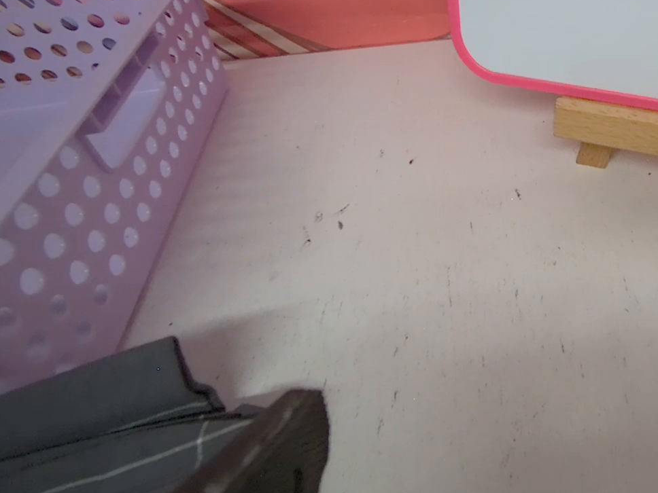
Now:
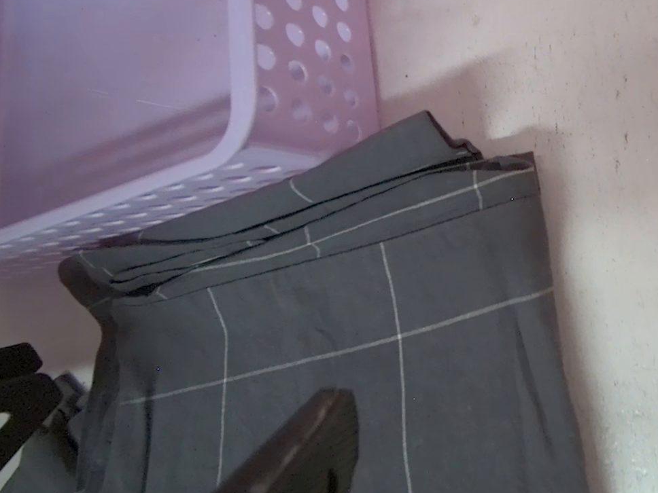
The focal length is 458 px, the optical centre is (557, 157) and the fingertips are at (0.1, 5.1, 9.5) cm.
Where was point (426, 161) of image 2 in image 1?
[145, 412]
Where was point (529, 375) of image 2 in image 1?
out of view
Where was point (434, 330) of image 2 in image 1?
out of view
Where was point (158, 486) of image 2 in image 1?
out of view
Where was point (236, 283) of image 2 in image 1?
out of view
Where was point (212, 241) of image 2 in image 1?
out of view
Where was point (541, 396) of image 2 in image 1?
out of view
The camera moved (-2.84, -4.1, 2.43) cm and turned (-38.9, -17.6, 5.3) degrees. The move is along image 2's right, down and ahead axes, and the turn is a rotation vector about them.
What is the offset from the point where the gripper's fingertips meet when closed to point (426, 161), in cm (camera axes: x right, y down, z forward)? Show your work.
Same point in image 1: (145, 412)
Lens distortion: small, but non-square pixels can throw off triangulation
Depth ≈ 18.9 cm
Right of the camera = (x - centre x) * depth / focal length = (426 - 557) * 18.9 / 458 = -5.4 cm
Down from the camera = (y - centre y) * depth / focal length = (161 - 157) * 18.9 / 458 = 0.2 cm
Offset = (right, down, depth) - fingertips = (-5.4, 0.2, 18.9) - (0.1, 5.1, 9.5) = (-5.5, -4.9, 9.4) cm
Is that point where the fingertips would close? no
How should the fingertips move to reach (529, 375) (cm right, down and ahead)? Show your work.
Same point in image 1: out of view, so can't triangulate
Depth ≈ 17.5 cm
Right of the camera ≈ -1.0 cm
Down from the camera ≈ 7.8 cm
Offset = (right, down, depth) - fingertips = (-1.0, 7.8, 17.5) - (0.1, 5.1, 9.5) = (-1.1, 2.7, 8.0) cm
Is that point where the fingertips would close? no
